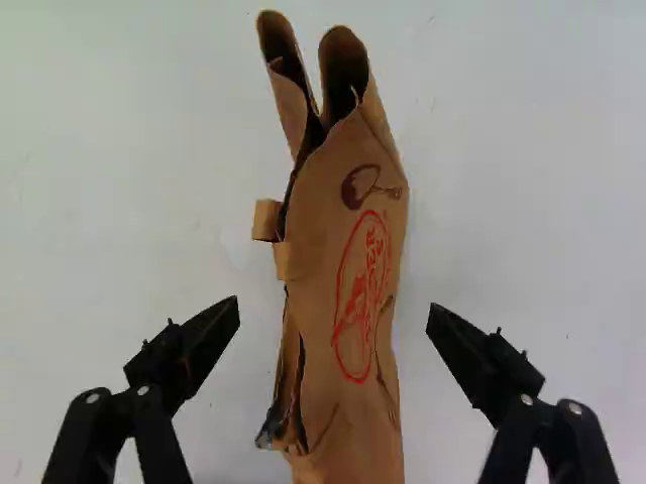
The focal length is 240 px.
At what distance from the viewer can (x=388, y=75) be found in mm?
417

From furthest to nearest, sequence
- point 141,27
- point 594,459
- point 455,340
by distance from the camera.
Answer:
point 141,27 > point 455,340 > point 594,459

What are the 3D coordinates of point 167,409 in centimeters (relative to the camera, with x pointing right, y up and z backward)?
(-7.1, -6.8, -10.3)

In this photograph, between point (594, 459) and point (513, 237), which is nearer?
point (594, 459)

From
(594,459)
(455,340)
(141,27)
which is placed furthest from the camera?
(141,27)

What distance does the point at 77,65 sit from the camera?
1.354ft

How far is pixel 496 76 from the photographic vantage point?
1.364ft

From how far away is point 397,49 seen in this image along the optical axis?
1.356 ft

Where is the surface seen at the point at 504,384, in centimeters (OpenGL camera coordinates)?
(8.1, -6.2, -11.1)

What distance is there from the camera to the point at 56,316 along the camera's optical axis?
17.50 inches

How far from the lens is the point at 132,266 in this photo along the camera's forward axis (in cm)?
44.1

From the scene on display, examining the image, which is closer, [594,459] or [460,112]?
[594,459]

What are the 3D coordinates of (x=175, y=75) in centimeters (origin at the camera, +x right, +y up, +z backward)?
(-27.4, 31.3, -41.6)

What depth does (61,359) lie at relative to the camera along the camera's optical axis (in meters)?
0.45

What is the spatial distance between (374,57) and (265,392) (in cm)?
64.1

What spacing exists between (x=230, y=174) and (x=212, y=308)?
34.0cm

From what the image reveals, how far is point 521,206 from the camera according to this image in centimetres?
43.3

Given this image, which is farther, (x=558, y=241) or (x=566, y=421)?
(x=558, y=241)

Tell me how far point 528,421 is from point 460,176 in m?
0.42

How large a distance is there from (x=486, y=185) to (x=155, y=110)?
1.979ft

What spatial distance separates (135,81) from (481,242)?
2.247 feet

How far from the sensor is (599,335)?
0.45 m

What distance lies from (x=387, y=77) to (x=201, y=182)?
376 millimetres
